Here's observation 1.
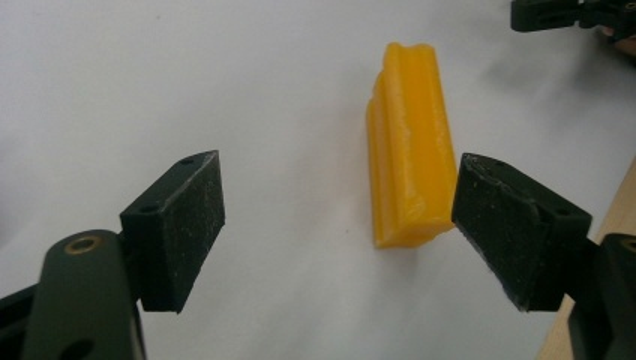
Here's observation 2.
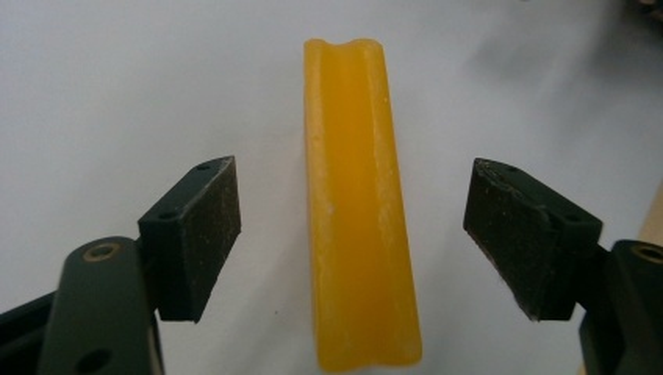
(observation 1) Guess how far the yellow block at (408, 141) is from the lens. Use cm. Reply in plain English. The distance between the lens and the yellow block at (408, 141) is 16.2 centimetres.
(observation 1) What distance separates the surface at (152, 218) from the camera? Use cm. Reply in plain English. Looking through the camera, the surface at (152, 218) is about 7.0 centimetres away.
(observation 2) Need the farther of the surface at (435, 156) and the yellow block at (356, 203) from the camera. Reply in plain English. Checking the surface at (435, 156) against the yellow block at (356, 203), the farther from the camera turns out to be the surface at (435, 156).
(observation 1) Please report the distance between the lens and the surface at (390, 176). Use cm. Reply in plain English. The estimated depth of the surface at (390, 176) from the camera is 17.5 centimetres.
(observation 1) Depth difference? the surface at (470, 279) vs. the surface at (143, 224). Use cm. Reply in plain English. Taking the surface at (143, 224) as the reference, the surface at (470, 279) is farther away by 13.3 centimetres.
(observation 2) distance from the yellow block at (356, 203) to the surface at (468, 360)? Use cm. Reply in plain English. The actual distance between the yellow block at (356, 203) and the surface at (468, 360) is close to 10.7 centimetres.
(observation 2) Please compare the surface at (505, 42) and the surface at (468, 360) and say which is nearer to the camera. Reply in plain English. Of the two, the surface at (505, 42) and the surface at (468, 360), the one nearest the camera is the surface at (468, 360).
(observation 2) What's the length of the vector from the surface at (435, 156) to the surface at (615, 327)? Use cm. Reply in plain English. The straight-line distance between the surface at (435, 156) and the surface at (615, 327) is 12.6 centimetres.
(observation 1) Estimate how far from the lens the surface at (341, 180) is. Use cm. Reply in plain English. The surface at (341, 180) is at a depth of 22.6 centimetres.
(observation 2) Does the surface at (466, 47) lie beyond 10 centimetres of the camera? Yes
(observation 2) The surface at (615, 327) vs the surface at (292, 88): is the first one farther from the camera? No
